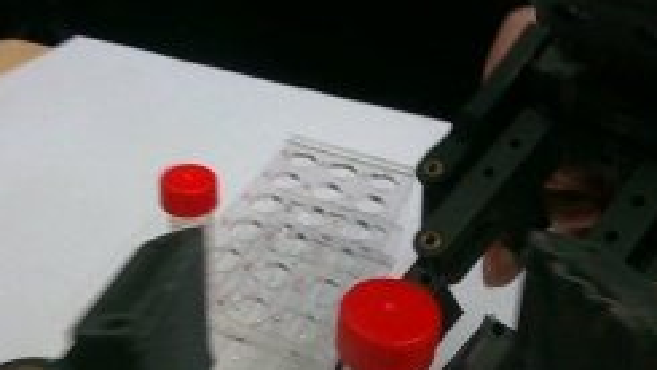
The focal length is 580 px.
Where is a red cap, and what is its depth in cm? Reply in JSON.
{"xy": [387, 336], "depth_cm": 12.0}
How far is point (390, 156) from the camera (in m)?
0.482
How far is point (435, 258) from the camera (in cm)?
15.0
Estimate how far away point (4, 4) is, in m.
1.315
